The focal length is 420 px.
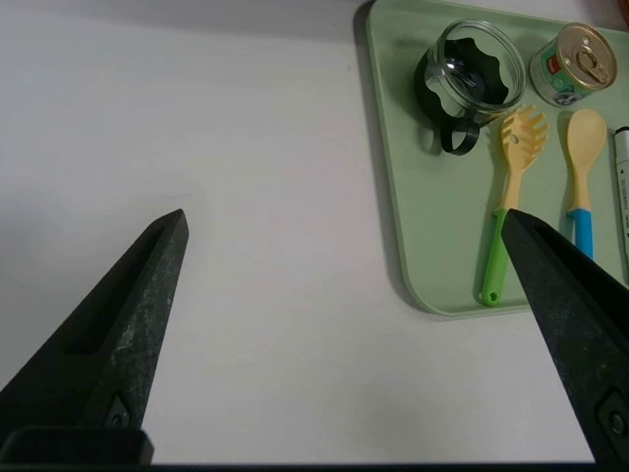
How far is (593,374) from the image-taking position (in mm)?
85

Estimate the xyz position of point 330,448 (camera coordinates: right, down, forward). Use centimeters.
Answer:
(1.0, 13.2, 26.4)

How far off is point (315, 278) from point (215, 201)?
84 mm

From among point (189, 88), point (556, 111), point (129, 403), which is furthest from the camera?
point (556, 111)

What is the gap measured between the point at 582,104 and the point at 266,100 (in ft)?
1.009

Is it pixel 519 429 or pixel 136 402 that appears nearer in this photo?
pixel 136 402

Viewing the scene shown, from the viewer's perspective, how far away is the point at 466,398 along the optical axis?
30.0 cm

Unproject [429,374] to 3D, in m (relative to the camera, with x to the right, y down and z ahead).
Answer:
(0.080, 0.096, 0.296)

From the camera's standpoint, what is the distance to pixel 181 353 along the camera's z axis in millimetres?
251

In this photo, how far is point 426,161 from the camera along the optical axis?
0.333 meters

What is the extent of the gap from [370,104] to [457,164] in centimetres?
8.5

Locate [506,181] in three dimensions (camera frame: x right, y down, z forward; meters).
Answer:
(0.159, -0.045, 0.352)

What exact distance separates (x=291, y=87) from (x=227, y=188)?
0.095m

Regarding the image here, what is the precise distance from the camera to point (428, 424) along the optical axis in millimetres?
287

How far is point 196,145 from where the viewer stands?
282 millimetres

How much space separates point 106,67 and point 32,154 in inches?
2.95

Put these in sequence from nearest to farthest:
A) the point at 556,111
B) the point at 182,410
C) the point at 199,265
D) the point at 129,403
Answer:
1. the point at 129,403
2. the point at 182,410
3. the point at 199,265
4. the point at 556,111

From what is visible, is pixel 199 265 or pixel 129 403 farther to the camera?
pixel 199 265

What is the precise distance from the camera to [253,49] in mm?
311

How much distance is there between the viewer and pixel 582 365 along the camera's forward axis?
0.289 ft

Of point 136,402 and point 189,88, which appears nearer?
point 136,402

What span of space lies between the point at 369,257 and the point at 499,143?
16.2 centimetres

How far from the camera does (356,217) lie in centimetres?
30.5
